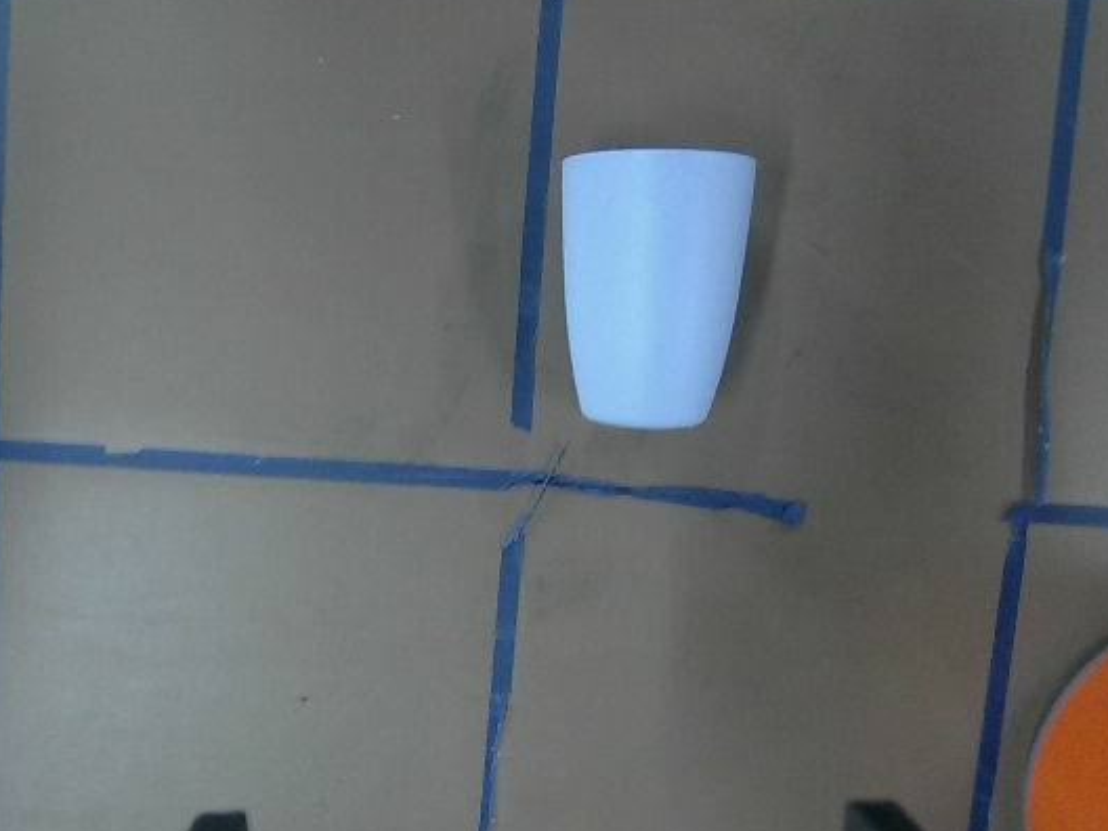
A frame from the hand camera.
Prompt: longest dimension the cup at x=653, y=217
I need it in metres. A rough figure will do. Answer in a sentence.
Response: I'd put the cup at x=653, y=217 at 0.11m.

Prompt: Checking: how far is the cup at x=653, y=217 from my camera right now, in metres? A rough figure will do. Answer in a sentence.
Response: The depth is 0.37m.

Prompt: Let's figure out how wide the cup at x=653, y=217 is. I need it in metres. A rough figure will do. Tell me briefly.
Response: 0.07m

